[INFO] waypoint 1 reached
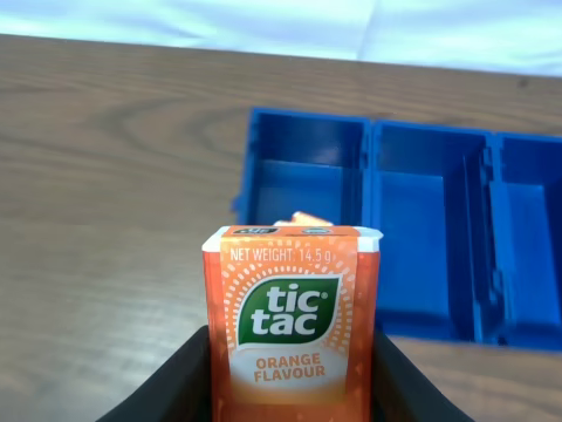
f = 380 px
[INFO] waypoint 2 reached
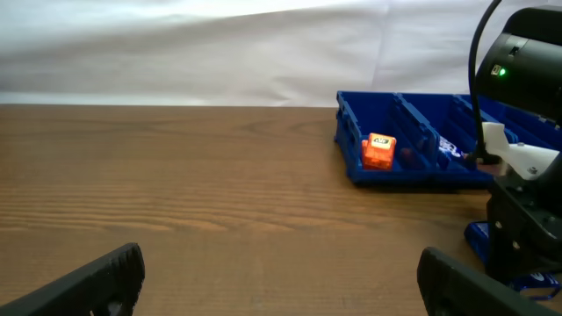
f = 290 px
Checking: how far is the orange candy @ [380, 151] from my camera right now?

15.3 inches

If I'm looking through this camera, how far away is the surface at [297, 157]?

17.7 inches

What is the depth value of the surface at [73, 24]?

20.5 inches

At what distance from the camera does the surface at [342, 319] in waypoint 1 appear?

3.0 inches

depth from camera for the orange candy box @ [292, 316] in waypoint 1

3.0 inches

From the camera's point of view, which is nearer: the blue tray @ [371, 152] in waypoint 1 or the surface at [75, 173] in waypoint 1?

The blue tray @ [371, 152] in waypoint 1

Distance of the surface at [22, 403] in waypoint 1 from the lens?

12.0 inches

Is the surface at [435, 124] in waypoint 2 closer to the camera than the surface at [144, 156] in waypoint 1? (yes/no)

No

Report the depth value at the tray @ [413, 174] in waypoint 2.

14.4 inches

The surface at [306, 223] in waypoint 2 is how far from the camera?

13.1 inches

